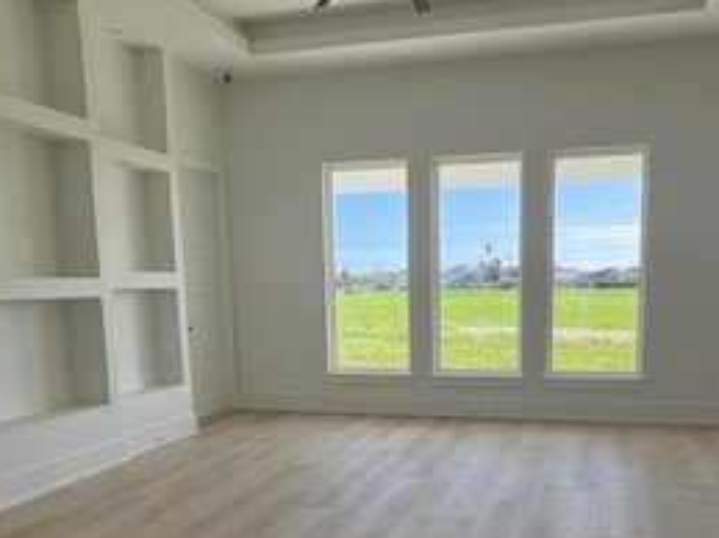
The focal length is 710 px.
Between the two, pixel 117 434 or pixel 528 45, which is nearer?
pixel 117 434

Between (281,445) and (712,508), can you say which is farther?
(281,445)

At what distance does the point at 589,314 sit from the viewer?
6.39 meters

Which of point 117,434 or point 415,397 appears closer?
point 117,434

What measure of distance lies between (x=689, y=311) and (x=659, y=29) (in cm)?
229

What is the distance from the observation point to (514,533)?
3.42m

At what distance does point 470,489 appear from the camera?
4.21m

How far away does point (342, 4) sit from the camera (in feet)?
20.0

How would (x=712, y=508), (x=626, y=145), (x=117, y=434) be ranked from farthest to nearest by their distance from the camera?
1. (x=626, y=145)
2. (x=117, y=434)
3. (x=712, y=508)

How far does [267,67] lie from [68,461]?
3.89m

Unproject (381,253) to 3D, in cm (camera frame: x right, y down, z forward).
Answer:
(24, -9, 701)

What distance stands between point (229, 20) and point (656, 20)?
11.1ft

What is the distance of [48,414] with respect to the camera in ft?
15.8

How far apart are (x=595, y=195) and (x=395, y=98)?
79.9 inches

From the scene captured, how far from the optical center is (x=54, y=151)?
529 cm

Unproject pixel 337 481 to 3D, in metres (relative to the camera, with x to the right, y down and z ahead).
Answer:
(-0.14, 1.41, 4.49)

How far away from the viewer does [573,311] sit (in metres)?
6.42

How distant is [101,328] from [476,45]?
3.76 meters

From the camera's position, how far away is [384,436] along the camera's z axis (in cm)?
577

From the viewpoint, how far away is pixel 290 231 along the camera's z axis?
7155 mm

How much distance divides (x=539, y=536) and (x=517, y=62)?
446cm

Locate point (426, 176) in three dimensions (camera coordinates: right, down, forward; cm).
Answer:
(65, -79, 677)

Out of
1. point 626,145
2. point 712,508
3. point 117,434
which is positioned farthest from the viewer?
point 626,145
